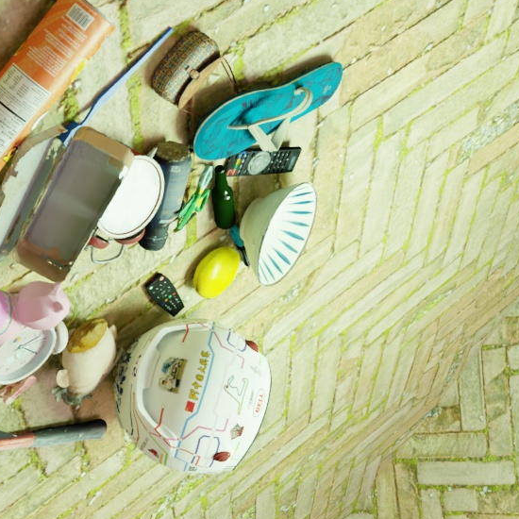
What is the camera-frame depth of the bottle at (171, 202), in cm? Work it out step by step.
Edge pixels: (174, 141), (158, 250)
Physical size across the view ≈ 14.7 cm
Size in the image = √((174 - 158)² + (250 - 141)²) = 110 px
Focal length ≈ 870 px
Distance from the camera = focal length × physical size / size in the image = 870 × 14.7 / 110 = 116.3 cm
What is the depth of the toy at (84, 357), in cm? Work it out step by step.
Edge pixels: (104, 319), (67, 404)
Physical size across the view ≈ 13.3 cm
Size in the image = √((104 - 67)² + (404 - 319)²) = 93 px
Distance from the camera = focal length × physical size / size in the image = 870 × 13.3 / 93 = 124.4 cm
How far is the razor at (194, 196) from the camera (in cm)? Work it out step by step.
Edge pixels: (189, 152), (182, 229)
Physical size across the view ≈ 10.8 cm
Size in the image = √((189 - 182)² + (229 - 152)²) = 77 px
Distance from the camera = focal length × physical size / size in the image = 870 × 10.8 / 77 = 122.0 cm
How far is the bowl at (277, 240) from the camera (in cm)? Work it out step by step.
Edge pixels: (276, 190), (275, 282)
Physical size across the view ≈ 14.5 cm
Size in the image = √((276 - 275)² + (282 - 190)²) = 92 px
Distance from the camera = focal length × physical size / size in the image = 870 × 14.5 / 92 = 137.1 cm
